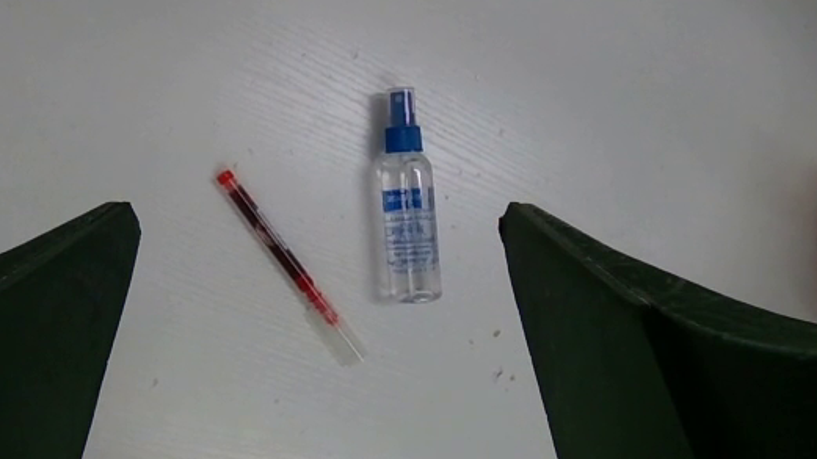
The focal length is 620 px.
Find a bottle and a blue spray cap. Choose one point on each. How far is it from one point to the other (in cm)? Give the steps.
Bottle: at (403, 166), depth ≈ 37.1 cm
Blue spray cap: at (403, 135), depth ≈ 37.2 cm
Gap in the image plane ≈ 1.9 cm
Depth gap = 37.2 − 37.1 = 0.1 cm
Distance = √(gap in the image plane² + depth gap²) = √(1.9² + 0.1²) = 1.9 cm
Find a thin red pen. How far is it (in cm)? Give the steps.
Position in the image: (333, 328)
Edges: (223, 171), (357, 362)
Apparent size = √((357 − 223)² + (362 − 171)²) = 233 px
True size ≈ 14.4 cm
Distance from the camera = focal length × true size / apparent size = 620 × 14.4 / 233 = 38.3 cm
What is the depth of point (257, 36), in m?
0.37
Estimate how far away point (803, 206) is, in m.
0.52
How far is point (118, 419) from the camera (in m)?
0.33
